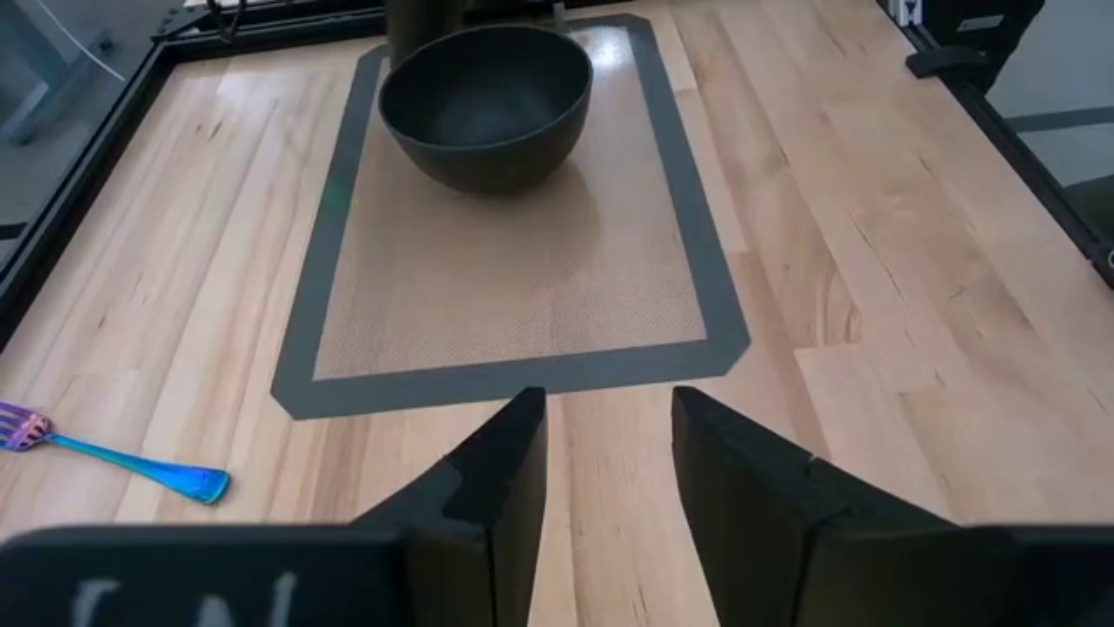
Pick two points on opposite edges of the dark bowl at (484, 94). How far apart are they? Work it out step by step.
Actual span ≈ 14.2 cm
Edge pixels: (380, 109), (587, 109)
Span in the image = 587 - 380 = 207 px
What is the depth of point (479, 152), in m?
0.346
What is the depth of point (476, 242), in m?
0.406
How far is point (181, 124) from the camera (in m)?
0.534
